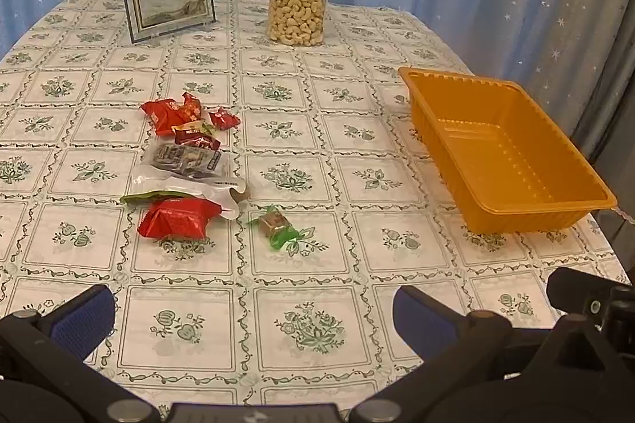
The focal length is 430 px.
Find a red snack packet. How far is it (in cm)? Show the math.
Position in the image: (175, 217)
Edges: (179, 198), (179, 237)
Apparent span = 237 - 198 = 39 px
Physical span ≈ 3.3 cm
Depth = focal length × physical span / apparent span = 430 × 3.3 / 39 = 36.4 cm
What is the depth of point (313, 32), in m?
0.687
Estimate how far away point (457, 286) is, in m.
0.351
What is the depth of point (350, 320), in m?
0.323
